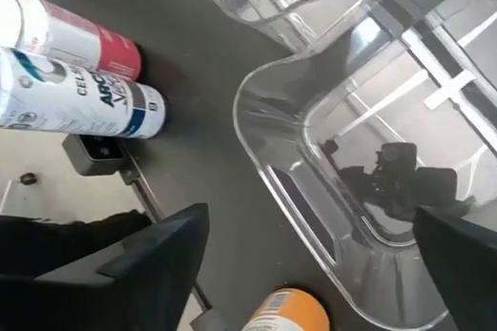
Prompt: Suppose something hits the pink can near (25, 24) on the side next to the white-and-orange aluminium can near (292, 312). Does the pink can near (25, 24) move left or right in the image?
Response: left

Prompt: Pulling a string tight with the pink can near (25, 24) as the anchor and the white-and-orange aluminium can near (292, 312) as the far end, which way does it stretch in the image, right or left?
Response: right

